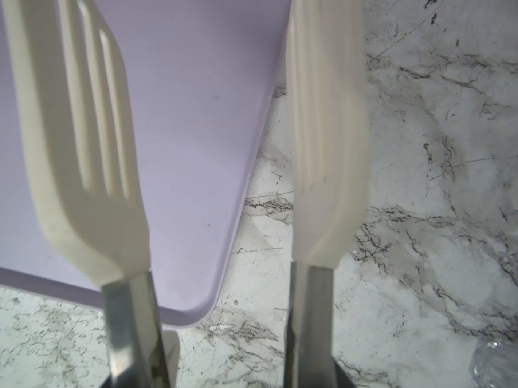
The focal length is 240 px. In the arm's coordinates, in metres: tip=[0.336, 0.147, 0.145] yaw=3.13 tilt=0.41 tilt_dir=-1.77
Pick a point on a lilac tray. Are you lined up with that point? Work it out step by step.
Lilac tray: pixel (200, 39)
Spot straight below the gripper: (221, 250)
Offset right in the picture ≈ -0.018 m
Offset up in the picture ≈ 0.170 m
Picture right, in the arm's axes = (cos(yaw), sin(yaw)) = (cos(3.13), sin(3.13)) = (-1.000, 0.012)
Picture up, in the arm's axes = (-sin(yaw), cos(yaw)) = (-0.012, -1.000)
Move = offset right × picture right + offset up × picture up = -0.018 × (-1.000, 0.012) + 0.170 × (-0.012, -1.000) = (0.016, -0.170) m
Target = tip + move = (0.336, 0.147) + (0.016, -0.170) = (0.352, -0.023) m
Length of the move = √(0.016² + (-0.170)²) = 0.171 m
Lined up (within 0.02 m)? 0.171 ≥ 0.02, so no
